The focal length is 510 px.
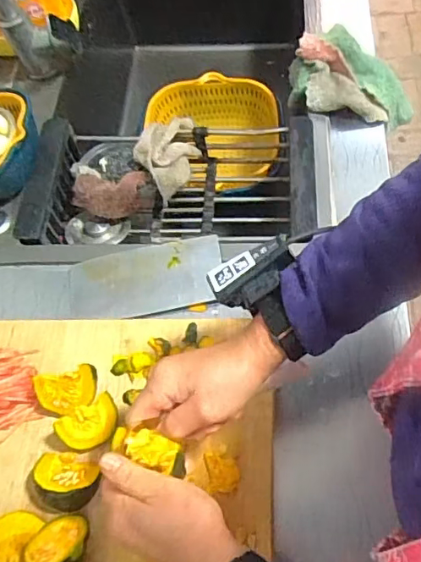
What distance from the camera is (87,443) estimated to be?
1.648 ft

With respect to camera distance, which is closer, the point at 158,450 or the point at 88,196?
the point at 158,450

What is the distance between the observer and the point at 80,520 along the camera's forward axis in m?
0.471

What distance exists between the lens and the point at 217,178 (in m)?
0.766

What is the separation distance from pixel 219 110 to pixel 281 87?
188mm

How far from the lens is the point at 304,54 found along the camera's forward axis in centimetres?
72.1

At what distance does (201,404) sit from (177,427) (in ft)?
0.094

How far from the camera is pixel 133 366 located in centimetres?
54.2

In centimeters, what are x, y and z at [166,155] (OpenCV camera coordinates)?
(-5.5, -17.0, 70.5)

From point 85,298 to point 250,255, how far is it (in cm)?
28.0

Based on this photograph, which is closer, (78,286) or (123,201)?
(78,286)

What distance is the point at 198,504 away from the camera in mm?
361

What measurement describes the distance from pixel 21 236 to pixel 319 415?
417mm

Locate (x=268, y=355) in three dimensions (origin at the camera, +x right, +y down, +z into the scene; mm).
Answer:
(46, 56, 391)

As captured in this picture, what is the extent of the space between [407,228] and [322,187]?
1.043ft

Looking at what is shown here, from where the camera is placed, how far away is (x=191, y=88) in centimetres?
92.6

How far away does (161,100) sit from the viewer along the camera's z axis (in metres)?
0.941

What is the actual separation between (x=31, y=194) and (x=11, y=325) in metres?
0.185

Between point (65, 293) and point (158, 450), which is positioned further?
point (65, 293)

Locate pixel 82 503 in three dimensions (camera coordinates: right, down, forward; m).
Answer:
(-0.111, 0.198, 0.484)

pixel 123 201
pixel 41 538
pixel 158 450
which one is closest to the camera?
pixel 158 450

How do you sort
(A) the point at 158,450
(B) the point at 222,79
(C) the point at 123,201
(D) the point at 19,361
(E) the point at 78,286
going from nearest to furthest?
(A) the point at 158,450 < (D) the point at 19,361 < (E) the point at 78,286 < (C) the point at 123,201 < (B) the point at 222,79

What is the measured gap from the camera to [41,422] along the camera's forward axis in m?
0.536
